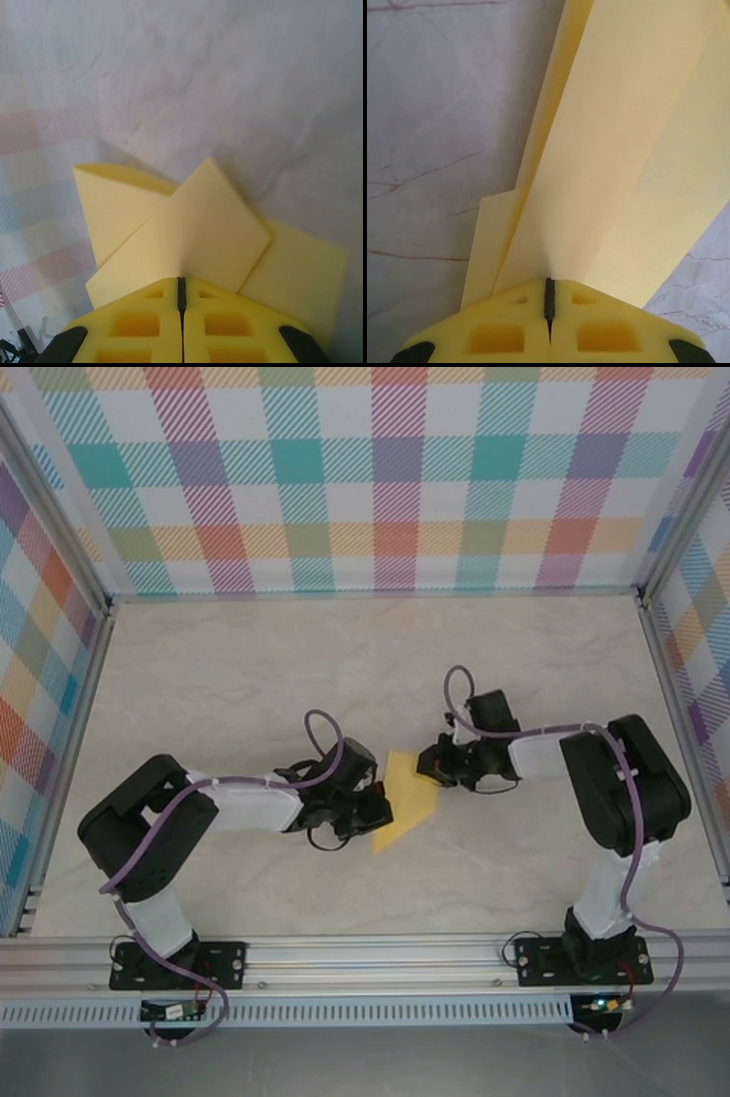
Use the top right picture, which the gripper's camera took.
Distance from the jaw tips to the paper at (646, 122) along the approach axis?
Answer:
Roughly 23 millimetres
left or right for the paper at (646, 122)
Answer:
Right
